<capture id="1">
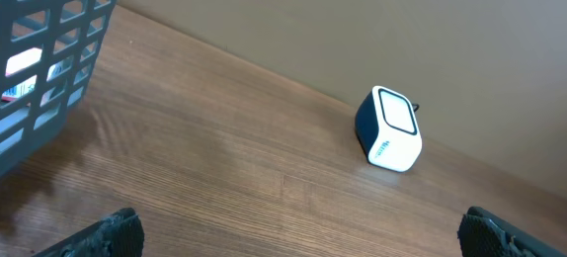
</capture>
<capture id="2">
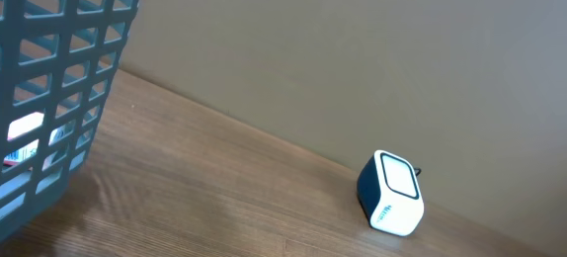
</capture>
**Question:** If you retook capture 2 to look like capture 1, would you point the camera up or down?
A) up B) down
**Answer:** B) down

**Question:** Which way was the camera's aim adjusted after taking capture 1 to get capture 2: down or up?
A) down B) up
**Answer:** B) up

